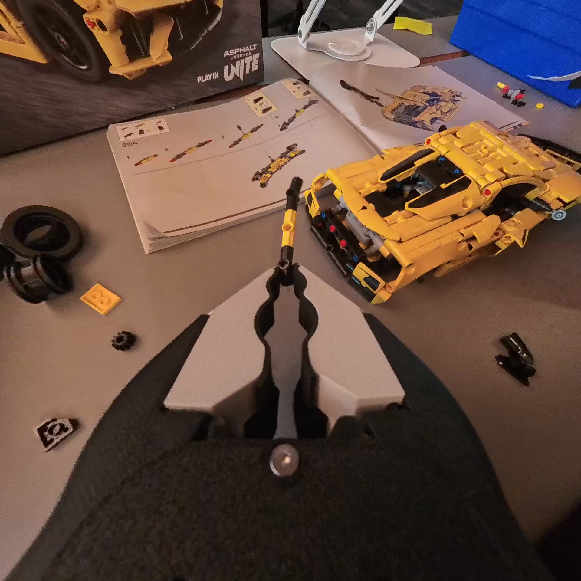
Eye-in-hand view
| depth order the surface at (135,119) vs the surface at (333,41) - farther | the surface at (333,41) |
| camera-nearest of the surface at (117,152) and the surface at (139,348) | the surface at (139,348) |
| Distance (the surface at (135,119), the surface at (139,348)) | 0.288m |
